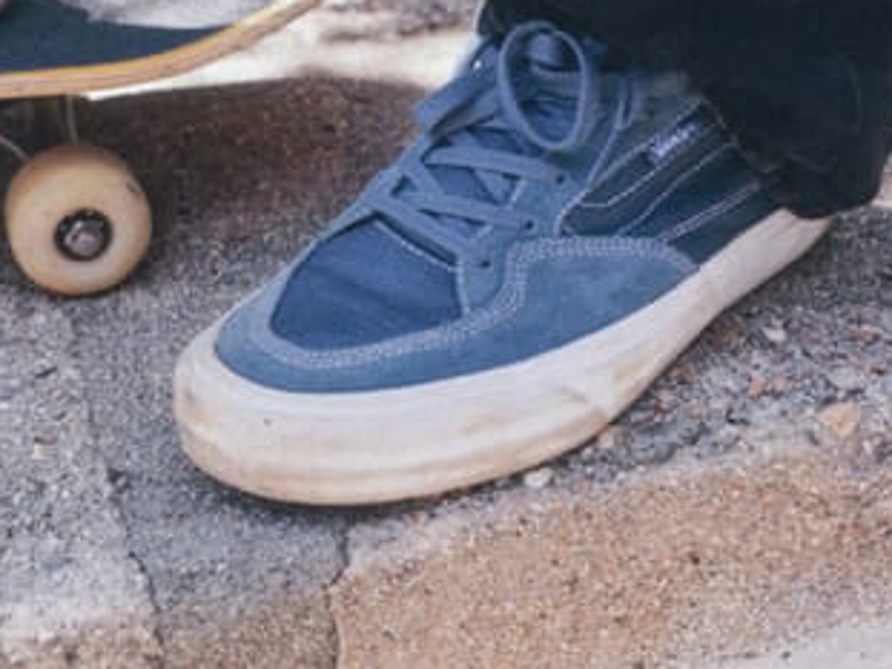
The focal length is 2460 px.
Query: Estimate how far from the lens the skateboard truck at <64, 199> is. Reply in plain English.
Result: 91.8 centimetres, roughly.
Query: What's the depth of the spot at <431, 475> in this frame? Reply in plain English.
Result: Estimated at 79.2 centimetres.
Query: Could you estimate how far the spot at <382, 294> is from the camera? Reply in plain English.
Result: Approximately 82.1 centimetres.
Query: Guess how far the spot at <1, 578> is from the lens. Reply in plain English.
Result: Depth: 78.4 centimetres.
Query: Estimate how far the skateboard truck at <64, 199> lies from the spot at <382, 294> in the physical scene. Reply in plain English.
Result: Approximately 14.8 centimetres.
